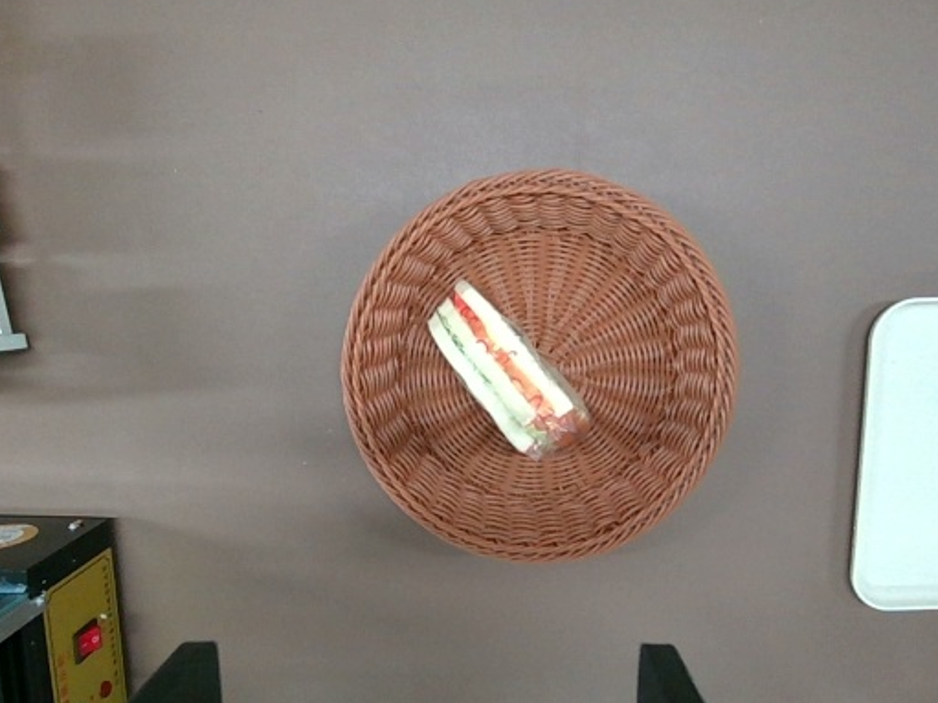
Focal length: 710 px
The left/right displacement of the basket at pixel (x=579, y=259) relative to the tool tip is nine centimetres to the right.
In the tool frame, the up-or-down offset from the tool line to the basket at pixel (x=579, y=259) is eleven centimetres up.
